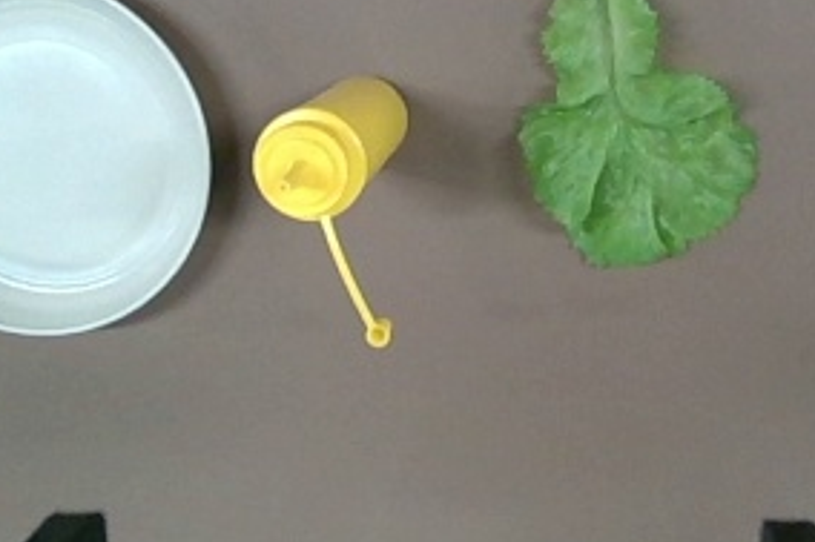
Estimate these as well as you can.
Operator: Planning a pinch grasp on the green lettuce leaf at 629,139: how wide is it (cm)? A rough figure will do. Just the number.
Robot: 10
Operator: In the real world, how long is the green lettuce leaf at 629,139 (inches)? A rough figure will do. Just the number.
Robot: 6
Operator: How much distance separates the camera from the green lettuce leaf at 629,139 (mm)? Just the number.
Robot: 575
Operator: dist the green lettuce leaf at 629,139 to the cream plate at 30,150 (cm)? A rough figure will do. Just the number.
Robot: 32
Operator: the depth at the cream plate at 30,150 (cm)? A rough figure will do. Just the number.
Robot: 60
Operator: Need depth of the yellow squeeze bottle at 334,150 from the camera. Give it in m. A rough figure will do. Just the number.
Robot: 0.45
